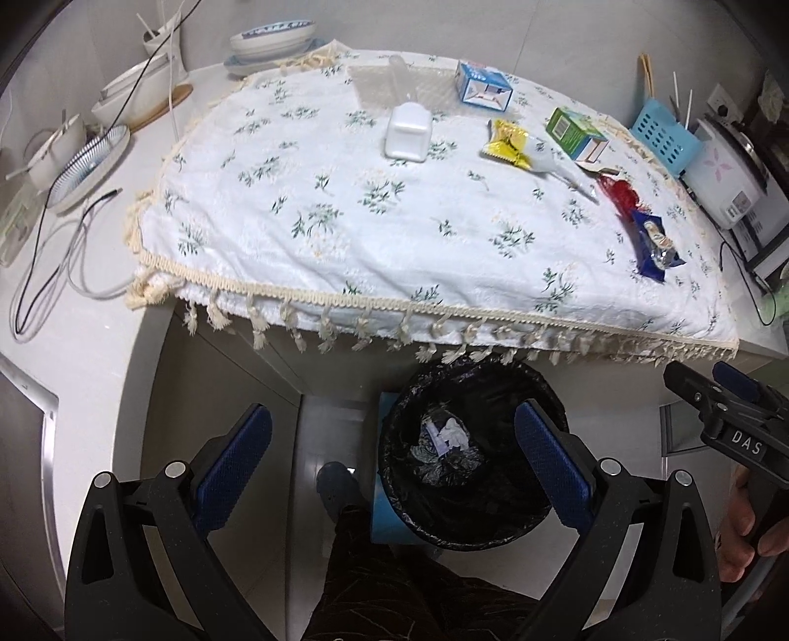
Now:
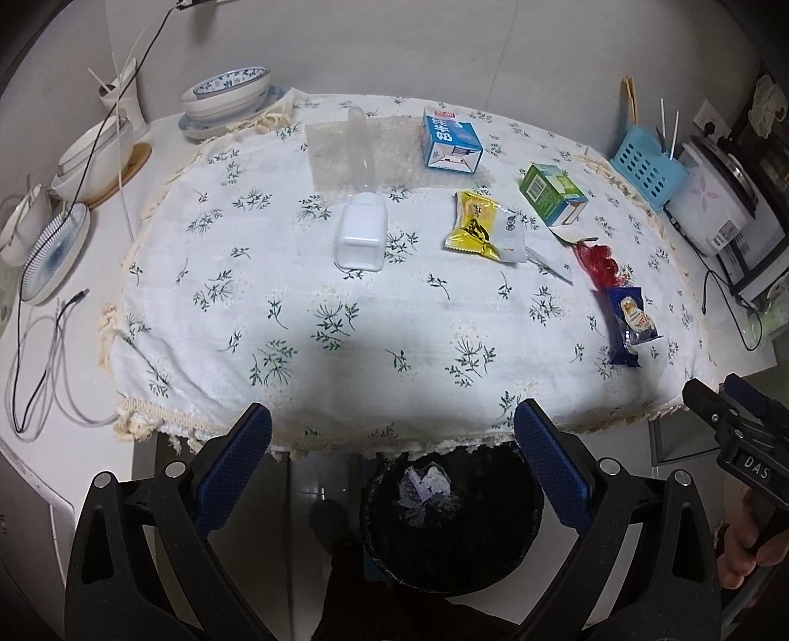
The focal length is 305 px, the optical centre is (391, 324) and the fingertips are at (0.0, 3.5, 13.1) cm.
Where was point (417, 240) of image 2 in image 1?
[456, 147]
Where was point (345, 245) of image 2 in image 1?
[394, 132]
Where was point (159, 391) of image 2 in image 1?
[188, 248]
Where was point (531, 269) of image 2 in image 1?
[560, 185]
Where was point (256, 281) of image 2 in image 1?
[304, 163]
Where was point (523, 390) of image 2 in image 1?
[564, 270]
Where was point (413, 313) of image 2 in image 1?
[456, 195]
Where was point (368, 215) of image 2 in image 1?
[416, 113]
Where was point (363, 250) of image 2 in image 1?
[411, 139]
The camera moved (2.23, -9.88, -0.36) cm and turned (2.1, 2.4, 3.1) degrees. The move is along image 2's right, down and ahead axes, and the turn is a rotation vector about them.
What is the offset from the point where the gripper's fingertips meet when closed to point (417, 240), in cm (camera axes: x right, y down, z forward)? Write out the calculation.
In image 1: (456, 147)
Lens distortion: too large to triangulate
Estimated depth: about 29.6 cm
Right of the camera: about 2.6 cm
Down from the camera: about -8.4 cm
Offset = (right, down, depth) - fingertips = (2.6, -8.4, 29.6) - (0.0, 3.5, 13.1) = (2.6, -11.9, 16.5) cm
Is that point where the fingertips would close? no
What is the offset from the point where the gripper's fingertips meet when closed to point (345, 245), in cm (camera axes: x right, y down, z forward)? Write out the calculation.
In image 1: (394, 132)
Lens distortion: too large to triangulate
Estimated depth: about 24.2 cm
Right of the camera: about -3.8 cm
Down from the camera: about -6.4 cm
Offset = (right, down, depth) - fingertips = (-3.8, -6.4, 24.2) - (0.0, 3.5, 13.1) = (-3.8, -9.9, 11.1) cm
Is that point where the fingertips would close? no
